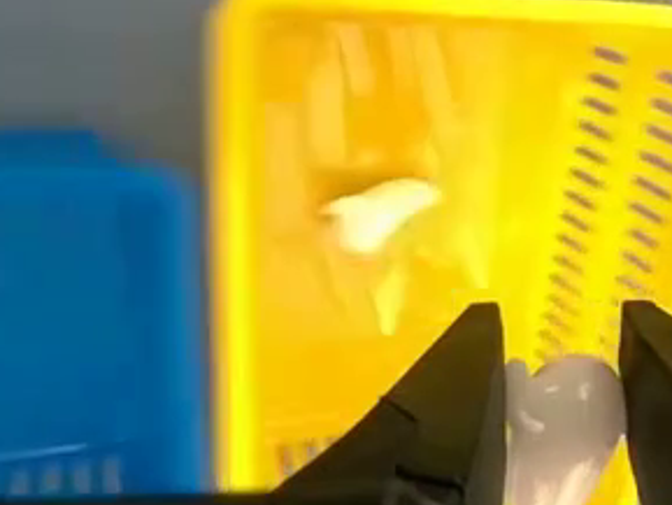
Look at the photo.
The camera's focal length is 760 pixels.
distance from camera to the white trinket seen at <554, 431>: 96 mm
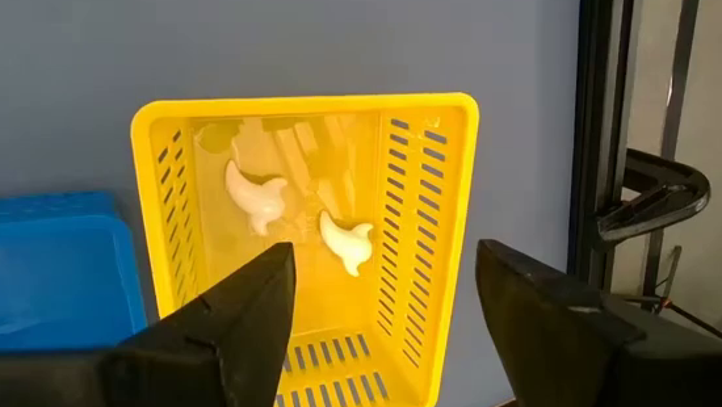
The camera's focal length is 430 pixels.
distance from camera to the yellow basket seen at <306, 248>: 213 mm
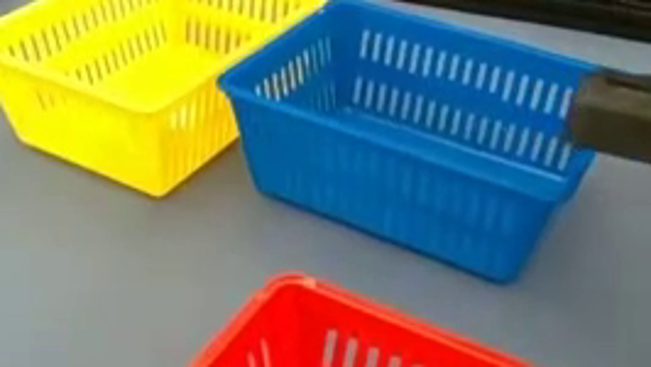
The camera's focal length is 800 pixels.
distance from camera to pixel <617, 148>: 235 mm
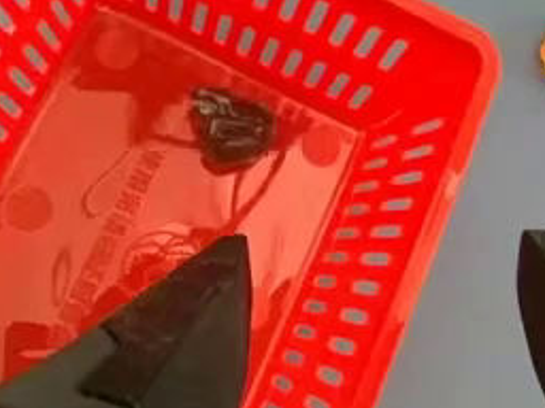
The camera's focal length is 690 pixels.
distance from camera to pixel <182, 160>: 195 mm
